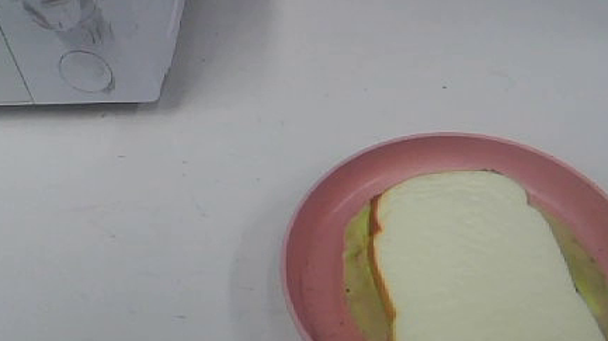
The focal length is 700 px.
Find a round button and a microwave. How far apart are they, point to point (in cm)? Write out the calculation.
Round button: pixel (86, 70), depth ≈ 49.9 cm
Microwave: pixel (6, 11), depth ≈ 46.2 cm
Difference across the image ≈ 4.9 cm
Depth difference = 49.9 - 46.2 = 3.7 cm
Total distance = sqrt(difference across the image^2 + depth difference^2) = sqrt(4.9^2 + 3.7^2) = 6.1 cm
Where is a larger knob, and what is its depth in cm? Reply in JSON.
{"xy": [58, 3], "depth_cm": 43.9}
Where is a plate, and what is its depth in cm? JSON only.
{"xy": [555, 185], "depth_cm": 45.2}
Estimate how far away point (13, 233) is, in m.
0.465
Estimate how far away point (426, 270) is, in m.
0.376
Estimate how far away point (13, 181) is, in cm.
49.6
